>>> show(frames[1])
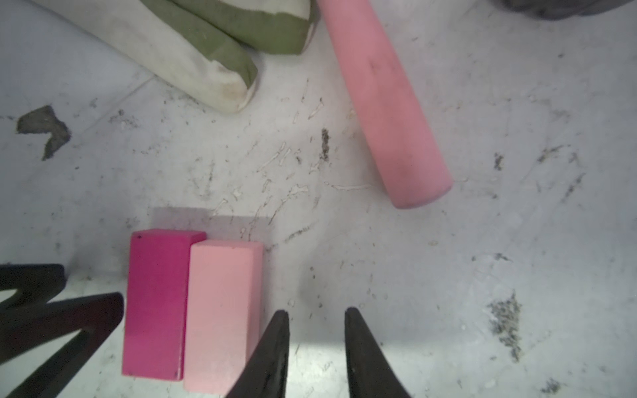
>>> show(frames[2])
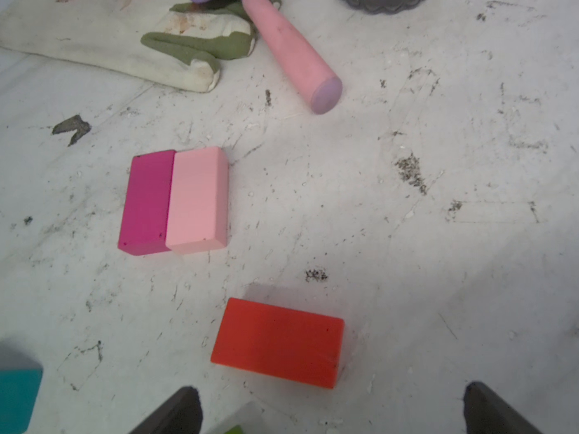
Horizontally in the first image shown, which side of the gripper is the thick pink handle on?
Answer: right
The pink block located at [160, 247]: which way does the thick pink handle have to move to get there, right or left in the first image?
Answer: left
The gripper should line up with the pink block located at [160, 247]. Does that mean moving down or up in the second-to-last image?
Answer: up
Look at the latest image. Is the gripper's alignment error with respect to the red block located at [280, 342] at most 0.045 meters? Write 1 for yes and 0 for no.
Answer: 1
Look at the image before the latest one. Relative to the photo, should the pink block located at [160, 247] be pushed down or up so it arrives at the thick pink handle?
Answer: up
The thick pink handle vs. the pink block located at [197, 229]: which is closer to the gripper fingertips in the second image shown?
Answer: pink block
